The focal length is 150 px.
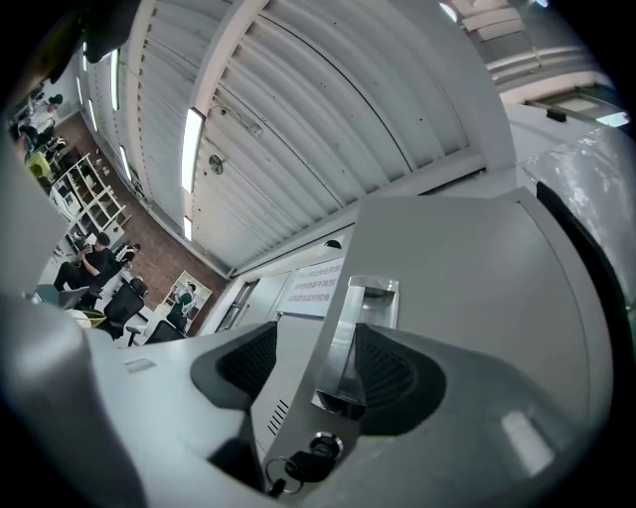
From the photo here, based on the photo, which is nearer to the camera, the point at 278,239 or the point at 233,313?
the point at 278,239

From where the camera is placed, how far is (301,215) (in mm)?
1784

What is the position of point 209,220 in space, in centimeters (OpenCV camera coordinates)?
(-223.6, -62.4, 275.1)

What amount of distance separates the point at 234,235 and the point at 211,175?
1319 millimetres

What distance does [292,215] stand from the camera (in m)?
1.837

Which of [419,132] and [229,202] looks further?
[229,202]

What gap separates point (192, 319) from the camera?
10.968ft

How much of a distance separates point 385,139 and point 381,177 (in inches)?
12.03

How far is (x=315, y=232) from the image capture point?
1.667 metres

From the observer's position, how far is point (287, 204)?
1.731 metres

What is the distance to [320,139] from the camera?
1.058 meters

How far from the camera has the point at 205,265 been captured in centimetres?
407.6

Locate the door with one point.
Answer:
[448,267]

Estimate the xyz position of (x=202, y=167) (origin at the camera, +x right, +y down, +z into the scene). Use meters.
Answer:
(-1.613, -1.188, 1.677)

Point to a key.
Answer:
(316, 449)

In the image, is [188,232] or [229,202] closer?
[229,202]

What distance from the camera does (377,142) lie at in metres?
0.934

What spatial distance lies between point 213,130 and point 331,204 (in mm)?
1581

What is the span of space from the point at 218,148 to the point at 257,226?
125.9 cm
